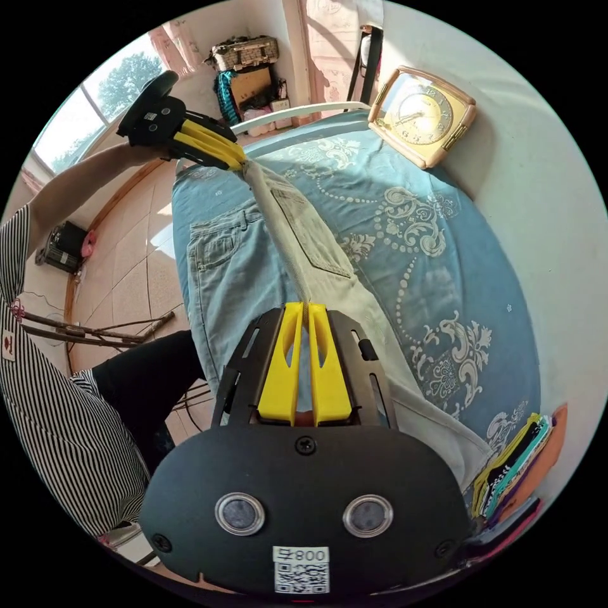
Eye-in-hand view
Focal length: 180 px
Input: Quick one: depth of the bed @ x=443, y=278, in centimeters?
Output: 43.9
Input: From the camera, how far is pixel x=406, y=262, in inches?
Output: 18.2
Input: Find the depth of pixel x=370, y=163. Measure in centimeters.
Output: 54.4
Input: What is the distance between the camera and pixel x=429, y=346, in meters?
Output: 0.412
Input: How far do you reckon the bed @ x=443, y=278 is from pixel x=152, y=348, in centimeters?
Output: 90.1
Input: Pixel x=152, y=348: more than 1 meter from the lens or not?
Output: No
